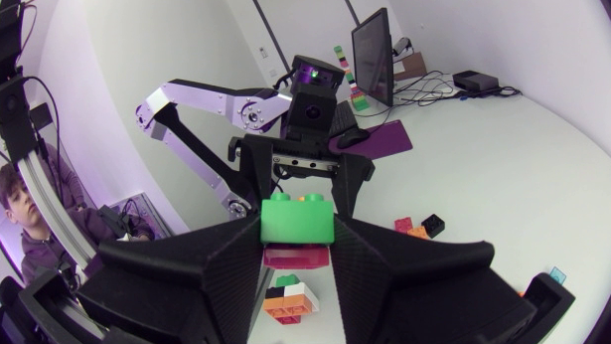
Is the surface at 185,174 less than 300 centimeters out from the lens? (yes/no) yes
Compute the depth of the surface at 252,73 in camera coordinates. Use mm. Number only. 2357
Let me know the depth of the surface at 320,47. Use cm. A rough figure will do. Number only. 227
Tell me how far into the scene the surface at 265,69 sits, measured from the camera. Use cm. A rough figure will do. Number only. 252
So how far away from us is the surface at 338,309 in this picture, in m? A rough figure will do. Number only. 0.30
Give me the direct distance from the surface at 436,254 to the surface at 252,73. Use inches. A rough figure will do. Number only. 105
